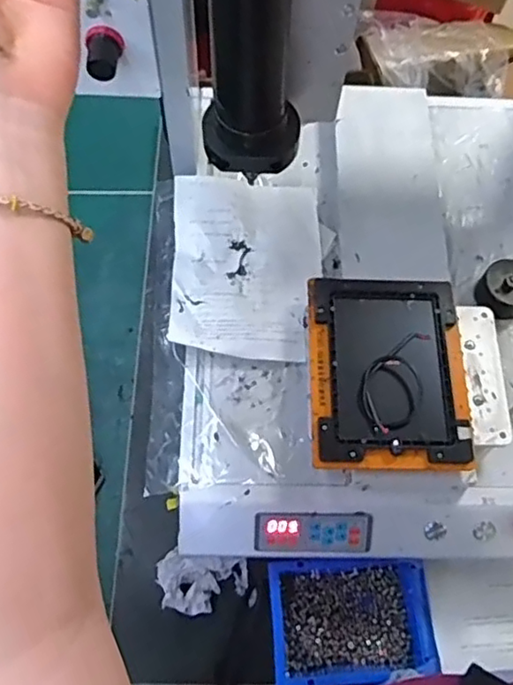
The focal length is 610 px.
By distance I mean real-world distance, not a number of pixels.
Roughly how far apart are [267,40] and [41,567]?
36.4 cm

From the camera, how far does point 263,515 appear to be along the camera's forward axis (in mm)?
614

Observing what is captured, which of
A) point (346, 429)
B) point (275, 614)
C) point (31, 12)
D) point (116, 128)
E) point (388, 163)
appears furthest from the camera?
point (116, 128)

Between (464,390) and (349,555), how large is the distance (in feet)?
0.681

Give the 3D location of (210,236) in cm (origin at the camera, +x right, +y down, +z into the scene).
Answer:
(-5.3, -12.1, 70.4)

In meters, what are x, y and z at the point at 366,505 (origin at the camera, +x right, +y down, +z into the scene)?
(0.111, 0.164, 0.617)

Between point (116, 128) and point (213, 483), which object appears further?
point (116, 128)

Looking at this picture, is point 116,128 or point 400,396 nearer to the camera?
point 400,396

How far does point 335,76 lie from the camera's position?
0.515 metres

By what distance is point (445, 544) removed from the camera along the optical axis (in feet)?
2.054

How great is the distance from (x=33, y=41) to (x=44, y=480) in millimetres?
196

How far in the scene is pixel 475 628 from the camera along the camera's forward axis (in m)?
0.698

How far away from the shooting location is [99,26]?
1.886 ft

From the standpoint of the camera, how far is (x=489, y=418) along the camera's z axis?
0.606 meters

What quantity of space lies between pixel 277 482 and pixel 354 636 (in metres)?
0.231

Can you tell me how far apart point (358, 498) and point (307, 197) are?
0.357m

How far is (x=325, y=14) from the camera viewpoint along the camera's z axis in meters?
0.457

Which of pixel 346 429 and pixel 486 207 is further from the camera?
pixel 486 207

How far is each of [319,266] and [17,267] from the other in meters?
0.479

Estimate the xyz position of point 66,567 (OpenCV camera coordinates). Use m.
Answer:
(-0.078, 0.092, 0.253)

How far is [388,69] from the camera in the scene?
148.9 cm

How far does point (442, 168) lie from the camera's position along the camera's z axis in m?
0.777

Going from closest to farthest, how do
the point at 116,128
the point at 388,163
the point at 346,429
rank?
the point at 346,429
the point at 388,163
the point at 116,128
